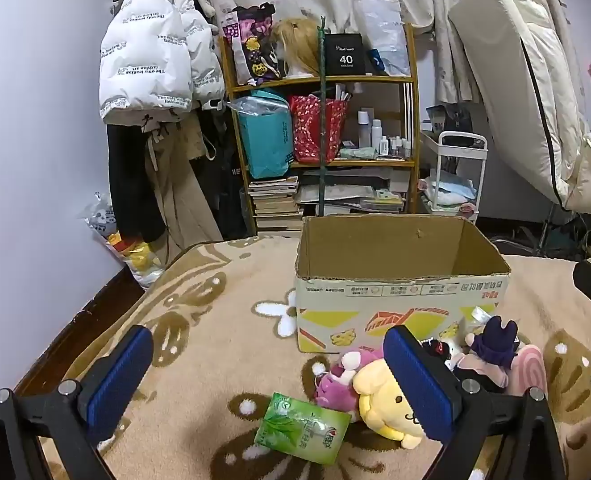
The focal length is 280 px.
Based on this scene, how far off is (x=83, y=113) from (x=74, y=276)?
69.4cm

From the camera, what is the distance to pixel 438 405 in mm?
61

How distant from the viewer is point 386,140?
3.354ft

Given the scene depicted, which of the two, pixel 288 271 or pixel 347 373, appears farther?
pixel 288 271

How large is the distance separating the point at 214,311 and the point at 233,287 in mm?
57

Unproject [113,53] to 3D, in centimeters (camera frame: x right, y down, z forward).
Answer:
(-49.9, -54.6, 51.9)

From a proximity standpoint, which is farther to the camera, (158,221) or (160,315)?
(158,221)

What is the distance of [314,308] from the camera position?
0.28 metres

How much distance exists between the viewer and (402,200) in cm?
107.1

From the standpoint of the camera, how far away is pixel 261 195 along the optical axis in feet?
3.54

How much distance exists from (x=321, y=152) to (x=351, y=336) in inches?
29.53

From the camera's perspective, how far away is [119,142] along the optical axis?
780 mm

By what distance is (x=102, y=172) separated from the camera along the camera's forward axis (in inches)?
37.23

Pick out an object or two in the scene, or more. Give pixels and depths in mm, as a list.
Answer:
- yellow plush (384, 408): 194 mm
- open cardboard box (398, 265): 398 mm
- white puffer jacket (148, 55): 560 mm
- wooden shelf (371, 78): 836 mm
- beige blanket (201, 359): 308 mm
- green tissue pack (302, 428): 198 mm

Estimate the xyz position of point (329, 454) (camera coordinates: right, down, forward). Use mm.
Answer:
(34, 182, 182)

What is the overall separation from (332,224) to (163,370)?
11.97 inches

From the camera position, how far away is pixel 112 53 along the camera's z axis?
0.52 meters
